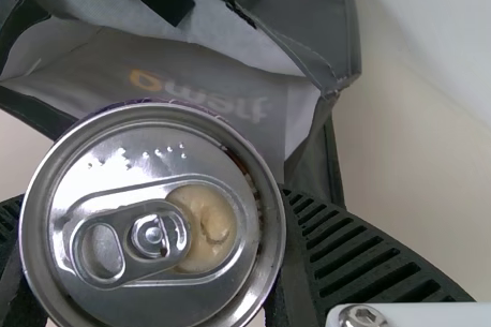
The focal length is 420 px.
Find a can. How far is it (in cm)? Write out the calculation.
Position in the image: (153, 220)
Edges: (19, 232), (284, 232)
Apparent span = 284 − 19 = 265 px
Actual span ≈ 5.6 cm
Depth = focal length × actual span ÷ apparent span = 420 × 5.6 ÷ 265 = 8.9 cm
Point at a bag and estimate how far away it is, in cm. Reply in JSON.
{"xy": [227, 18], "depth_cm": 29.8}
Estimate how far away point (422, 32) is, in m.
0.461
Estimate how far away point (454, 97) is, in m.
0.466
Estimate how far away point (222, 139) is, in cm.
9.0
